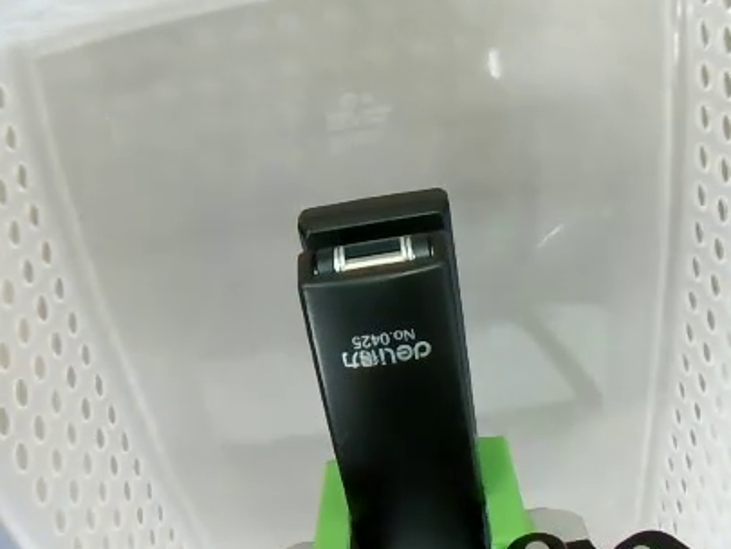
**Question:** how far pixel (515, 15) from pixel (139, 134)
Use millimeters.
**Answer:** Roughly 106 millimeters.

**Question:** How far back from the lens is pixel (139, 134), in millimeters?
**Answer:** It's roughly 173 millimeters from the lens.

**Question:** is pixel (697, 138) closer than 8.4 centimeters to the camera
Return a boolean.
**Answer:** false

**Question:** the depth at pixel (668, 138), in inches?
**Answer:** Roughly 6.9 inches.

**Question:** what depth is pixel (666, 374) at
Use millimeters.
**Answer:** 212 millimeters.

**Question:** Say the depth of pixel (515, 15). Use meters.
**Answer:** 0.160 meters from the camera.

